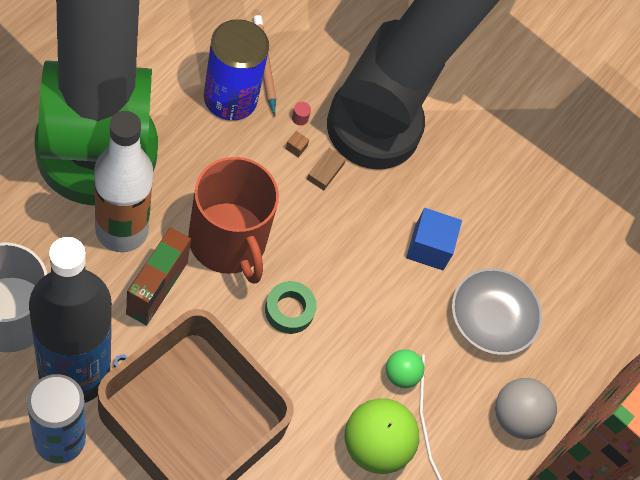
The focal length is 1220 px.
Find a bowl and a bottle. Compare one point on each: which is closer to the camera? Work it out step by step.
Bowl: at (497, 311), depth ~ 140.9 cm
Bottle: at (123, 187), depth ~ 123.9 cm
Compare the depths: 123.9 < 140.9
Closer to the camera: bottle
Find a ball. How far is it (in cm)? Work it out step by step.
Position in the image: (526, 408)
Edges: (495, 408), (556, 408)
Size in the image = 556 - 495 = 61 px
Actual size ~ 6.5 cm
Distance = focal length * actual size / size in the image = 1220 * 6.5 / 61 = 130.0 cm
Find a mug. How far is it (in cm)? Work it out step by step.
Position in the image: (233, 206)
Edges: (219, 272), (244, 158)
Size in the image = sqrt((244 - 219)**2 + (272 - 158)**2) = 117 px
Actual size ~ 13.5 cm
Distance = focal length * actual size / size in the image = 1220 * 13.5 / 117 = 140.8 cm
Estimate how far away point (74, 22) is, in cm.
117.7
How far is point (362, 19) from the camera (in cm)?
156.3
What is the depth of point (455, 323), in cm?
139.8
